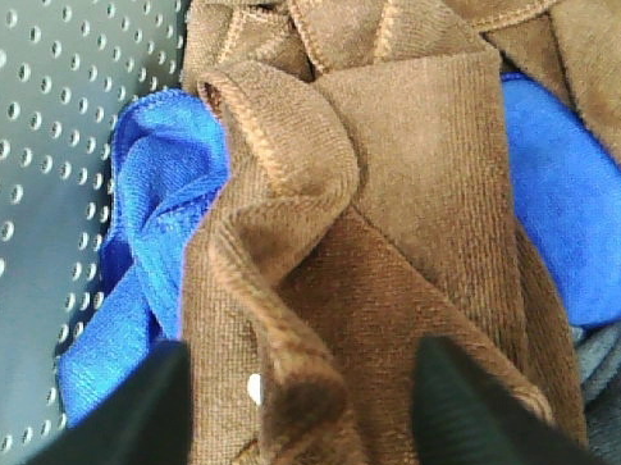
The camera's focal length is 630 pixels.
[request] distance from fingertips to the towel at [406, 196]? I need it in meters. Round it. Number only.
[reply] 0.08
